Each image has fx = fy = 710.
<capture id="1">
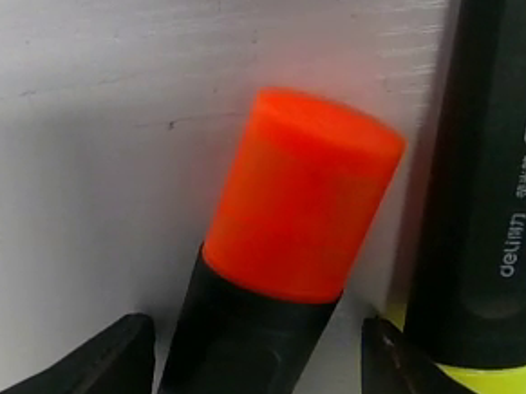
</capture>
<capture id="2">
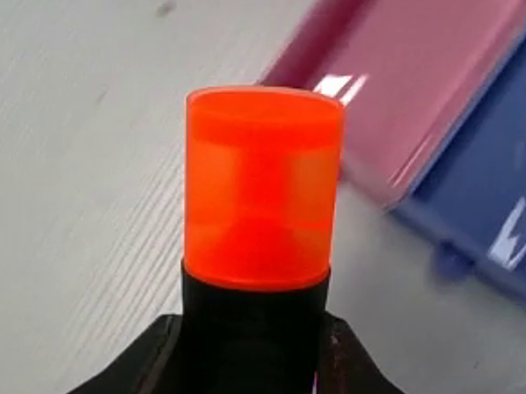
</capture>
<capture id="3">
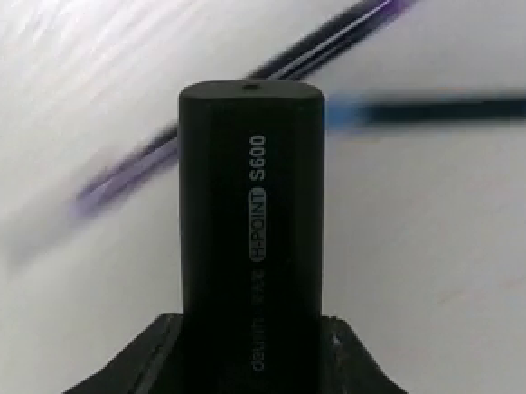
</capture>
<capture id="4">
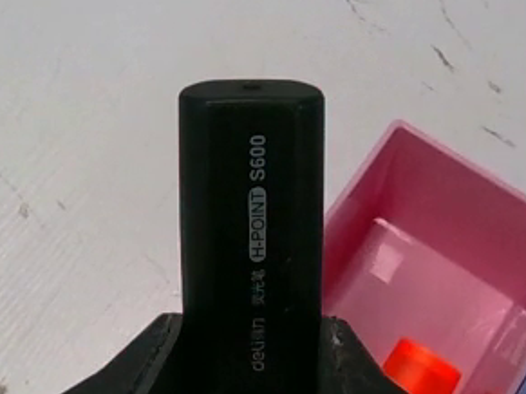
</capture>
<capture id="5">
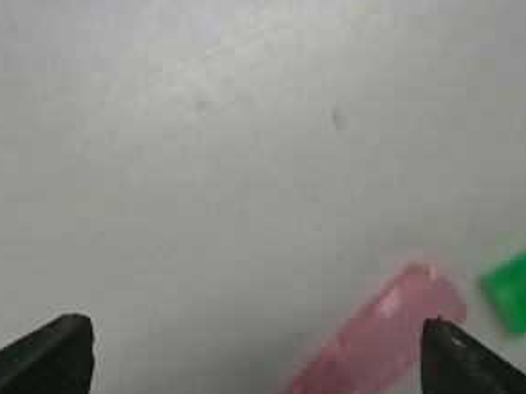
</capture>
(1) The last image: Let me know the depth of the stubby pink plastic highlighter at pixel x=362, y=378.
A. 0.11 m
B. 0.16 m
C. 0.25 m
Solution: C
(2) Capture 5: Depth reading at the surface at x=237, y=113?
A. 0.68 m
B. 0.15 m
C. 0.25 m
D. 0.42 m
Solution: C
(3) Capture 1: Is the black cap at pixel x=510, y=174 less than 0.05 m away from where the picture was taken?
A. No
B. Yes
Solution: A
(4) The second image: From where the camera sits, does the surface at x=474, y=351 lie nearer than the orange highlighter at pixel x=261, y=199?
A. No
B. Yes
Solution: A
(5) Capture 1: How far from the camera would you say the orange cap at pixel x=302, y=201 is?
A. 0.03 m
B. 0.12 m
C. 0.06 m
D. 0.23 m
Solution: B
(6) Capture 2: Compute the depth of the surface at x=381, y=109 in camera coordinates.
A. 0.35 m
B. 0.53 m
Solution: A
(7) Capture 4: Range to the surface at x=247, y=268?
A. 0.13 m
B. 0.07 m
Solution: A
